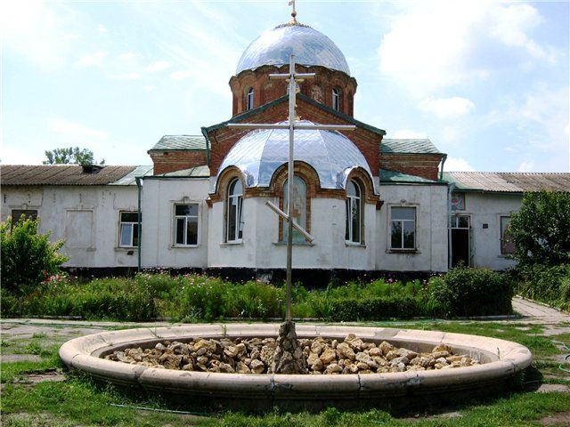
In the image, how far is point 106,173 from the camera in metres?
27.2

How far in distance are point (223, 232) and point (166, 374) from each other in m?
14.3

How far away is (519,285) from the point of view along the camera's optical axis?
2033 centimetres

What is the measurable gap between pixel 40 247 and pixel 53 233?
9392 millimetres

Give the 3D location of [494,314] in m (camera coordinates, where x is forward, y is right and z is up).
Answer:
(14.47, 5.17, -2.49)

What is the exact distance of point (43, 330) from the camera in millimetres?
11305

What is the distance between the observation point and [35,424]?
4598 mm

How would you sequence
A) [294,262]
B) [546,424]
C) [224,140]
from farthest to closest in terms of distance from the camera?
[224,140], [294,262], [546,424]

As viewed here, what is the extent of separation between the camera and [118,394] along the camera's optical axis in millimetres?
5402

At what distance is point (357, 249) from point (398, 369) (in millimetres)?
12588

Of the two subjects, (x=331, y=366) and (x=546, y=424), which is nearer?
(x=546, y=424)

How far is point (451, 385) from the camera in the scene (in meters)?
5.22

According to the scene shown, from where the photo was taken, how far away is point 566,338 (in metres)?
10.4

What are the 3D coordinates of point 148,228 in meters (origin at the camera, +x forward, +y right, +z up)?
(22.89, -5.34, -0.57)

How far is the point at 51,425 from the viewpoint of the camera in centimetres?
457

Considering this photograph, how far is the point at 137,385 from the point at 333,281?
501 inches

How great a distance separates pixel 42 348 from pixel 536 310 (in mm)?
12813

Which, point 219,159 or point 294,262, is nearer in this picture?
point 294,262

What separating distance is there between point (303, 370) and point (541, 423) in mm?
2427

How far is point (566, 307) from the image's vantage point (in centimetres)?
1611

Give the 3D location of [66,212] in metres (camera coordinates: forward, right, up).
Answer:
(25.39, -9.47, 0.06)

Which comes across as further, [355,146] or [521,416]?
[355,146]

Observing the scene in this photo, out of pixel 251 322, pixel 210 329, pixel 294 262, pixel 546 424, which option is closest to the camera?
pixel 546 424
